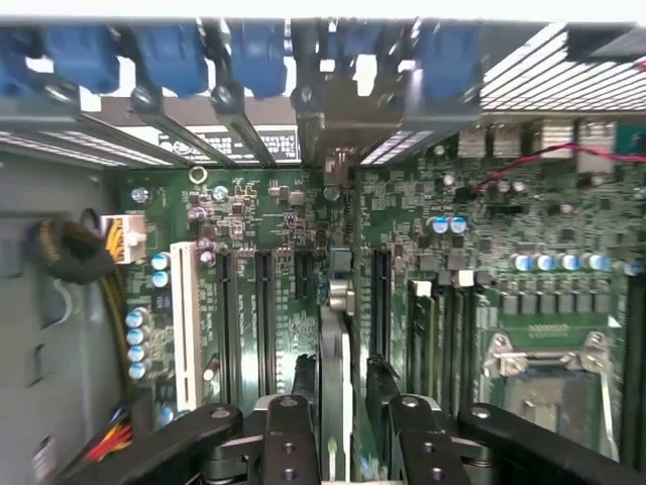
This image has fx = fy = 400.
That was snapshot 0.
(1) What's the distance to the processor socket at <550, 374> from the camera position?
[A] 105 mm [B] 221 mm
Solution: [B]
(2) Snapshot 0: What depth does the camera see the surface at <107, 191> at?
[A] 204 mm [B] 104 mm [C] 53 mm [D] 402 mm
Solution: [A]
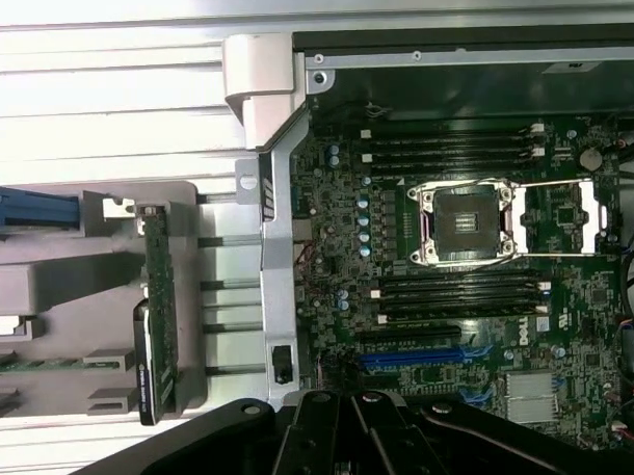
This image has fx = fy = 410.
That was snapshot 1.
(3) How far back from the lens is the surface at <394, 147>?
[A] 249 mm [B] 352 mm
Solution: [B]
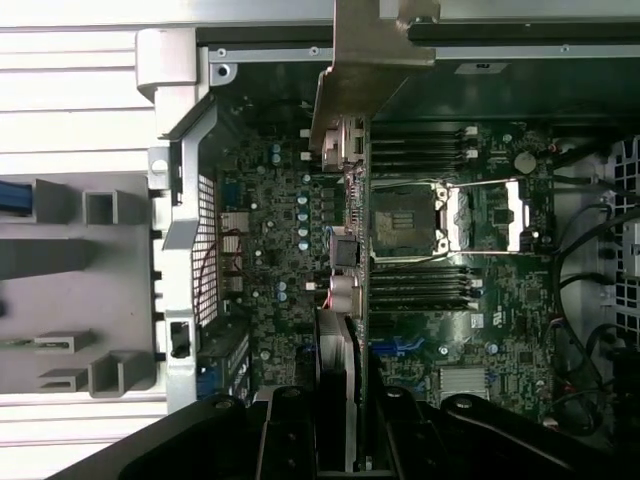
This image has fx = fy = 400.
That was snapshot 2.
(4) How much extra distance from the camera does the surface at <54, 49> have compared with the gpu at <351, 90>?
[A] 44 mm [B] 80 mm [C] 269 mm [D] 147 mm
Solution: [C]
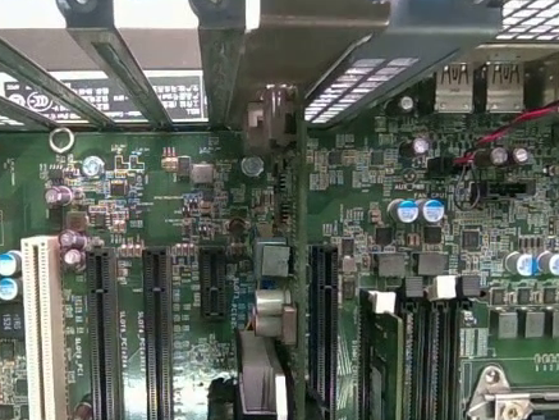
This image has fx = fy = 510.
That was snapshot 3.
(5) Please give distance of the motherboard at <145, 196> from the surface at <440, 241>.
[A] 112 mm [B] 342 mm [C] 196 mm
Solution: [A]
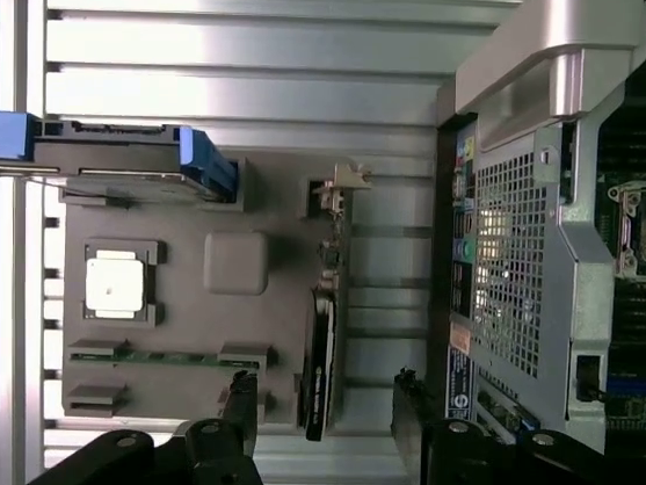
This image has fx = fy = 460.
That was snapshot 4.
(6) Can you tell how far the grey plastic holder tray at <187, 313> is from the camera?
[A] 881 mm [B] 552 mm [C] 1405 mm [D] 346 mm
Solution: [D]
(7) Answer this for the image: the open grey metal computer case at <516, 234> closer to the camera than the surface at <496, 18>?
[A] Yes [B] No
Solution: [A]
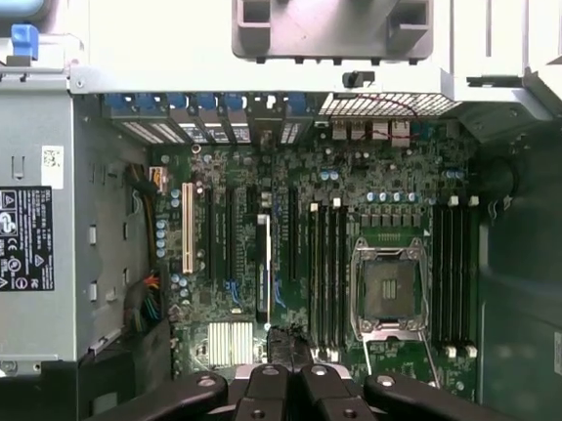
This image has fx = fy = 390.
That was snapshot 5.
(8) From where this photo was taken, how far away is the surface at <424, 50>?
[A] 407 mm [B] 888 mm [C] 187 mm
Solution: [A]
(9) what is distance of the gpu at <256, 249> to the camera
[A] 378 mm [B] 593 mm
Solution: [A]
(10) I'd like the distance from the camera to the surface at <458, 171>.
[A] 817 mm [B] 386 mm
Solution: [B]
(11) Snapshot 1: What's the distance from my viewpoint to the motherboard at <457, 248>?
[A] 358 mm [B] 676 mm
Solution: [A]
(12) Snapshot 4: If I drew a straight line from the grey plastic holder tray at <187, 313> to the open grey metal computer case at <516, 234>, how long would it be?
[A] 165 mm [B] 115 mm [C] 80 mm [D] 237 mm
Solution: [D]
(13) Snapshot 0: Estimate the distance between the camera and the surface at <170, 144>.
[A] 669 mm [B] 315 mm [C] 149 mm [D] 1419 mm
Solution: [C]
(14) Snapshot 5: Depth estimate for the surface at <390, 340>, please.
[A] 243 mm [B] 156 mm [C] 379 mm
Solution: [C]
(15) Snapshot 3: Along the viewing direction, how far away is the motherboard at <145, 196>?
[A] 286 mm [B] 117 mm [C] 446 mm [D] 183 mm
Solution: [D]
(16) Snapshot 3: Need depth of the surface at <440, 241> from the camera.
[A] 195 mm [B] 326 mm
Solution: [A]
